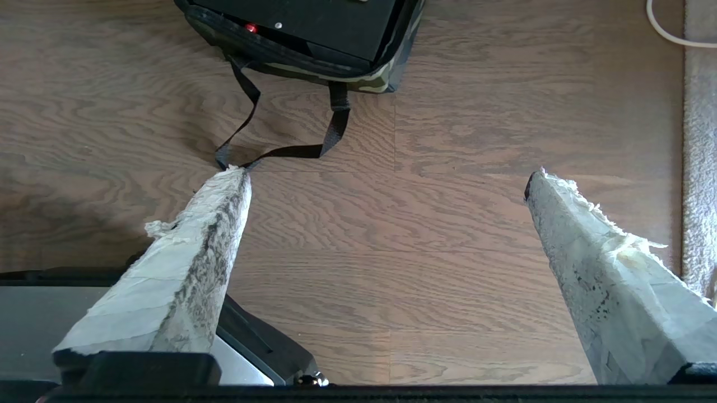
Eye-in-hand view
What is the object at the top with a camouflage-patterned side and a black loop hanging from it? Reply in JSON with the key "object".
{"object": "bag"}
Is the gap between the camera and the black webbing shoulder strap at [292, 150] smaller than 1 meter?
Yes.
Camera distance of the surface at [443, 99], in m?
0.589
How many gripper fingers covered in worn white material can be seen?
Two gripper fingers covered in worn white material can be seen.
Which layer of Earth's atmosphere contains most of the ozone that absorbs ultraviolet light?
Most of that ozone is in the stratosphere.
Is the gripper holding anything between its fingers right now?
No, the gripper's fingers are open with nothing held between them.
